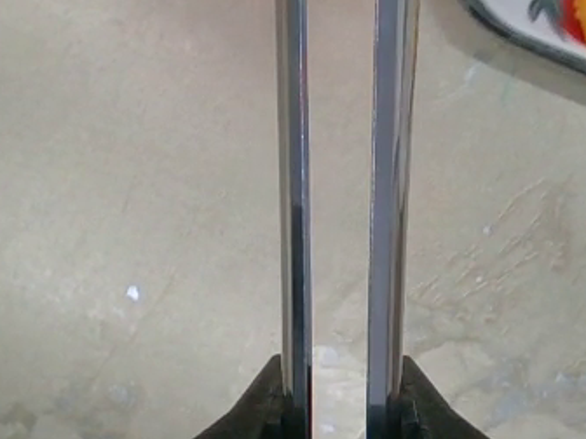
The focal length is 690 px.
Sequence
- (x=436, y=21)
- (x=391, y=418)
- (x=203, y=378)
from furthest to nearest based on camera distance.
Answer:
(x=203, y=378), (x=436, y=21), (x=391, y=418)

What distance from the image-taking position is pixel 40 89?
0.28m

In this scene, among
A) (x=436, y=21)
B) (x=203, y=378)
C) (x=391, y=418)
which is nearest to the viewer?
(x=391, y=418)

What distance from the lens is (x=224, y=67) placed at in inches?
10.71

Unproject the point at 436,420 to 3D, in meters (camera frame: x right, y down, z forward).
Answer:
(0.022, 0.030, 0.100)

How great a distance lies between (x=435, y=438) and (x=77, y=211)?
22.0 centimetres

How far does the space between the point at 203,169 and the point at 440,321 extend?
112 mm

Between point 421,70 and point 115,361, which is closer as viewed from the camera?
point 421,70

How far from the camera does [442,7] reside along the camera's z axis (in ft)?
0.86

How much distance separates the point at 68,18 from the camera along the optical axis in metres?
0.28

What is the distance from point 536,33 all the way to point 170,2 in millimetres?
135

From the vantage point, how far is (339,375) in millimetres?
279

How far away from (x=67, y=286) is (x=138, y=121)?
7.4cm

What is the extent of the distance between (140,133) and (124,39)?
35 mm

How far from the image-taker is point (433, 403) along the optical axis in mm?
110

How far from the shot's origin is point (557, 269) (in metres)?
0.27

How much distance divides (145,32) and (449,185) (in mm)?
130

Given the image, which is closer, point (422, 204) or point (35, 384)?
point (422, 204)

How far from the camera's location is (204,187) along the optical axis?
27.7 centimetres

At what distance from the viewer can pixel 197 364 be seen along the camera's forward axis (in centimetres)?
28.5

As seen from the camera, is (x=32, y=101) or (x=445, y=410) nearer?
(x=445, y=410)

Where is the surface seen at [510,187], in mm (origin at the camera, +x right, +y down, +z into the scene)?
(85, -13, 265)

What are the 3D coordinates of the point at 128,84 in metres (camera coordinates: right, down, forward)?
(-0.063, -0.051, 0.276)
